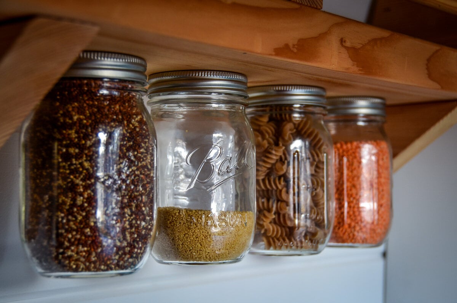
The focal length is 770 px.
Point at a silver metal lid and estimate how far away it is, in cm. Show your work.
Position in the image: (197, 82)
Edge pixels: (149, 82), (246, 82)
Span in the image = 246 - 149 = 97 px
Actual span ≈ 8.6 cm
Depth = focal length · actual span / span in the image = 770 · 8.6 / 97 = 68.3 cm
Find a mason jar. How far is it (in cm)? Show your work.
Position in the image: (90, 171)
Edge pixels: (79, 276), (103, 52)
Span in the image = √((103 - 79)² + (276 - 52)²) = 225 px
Actual span ≈ 17.3 cm
Depth = focal length · actual span / span in the image = 770 · 17.3 / 225 = 59.2 cm
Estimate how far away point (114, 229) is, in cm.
59.4
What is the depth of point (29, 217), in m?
0.60
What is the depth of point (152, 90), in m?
0.70
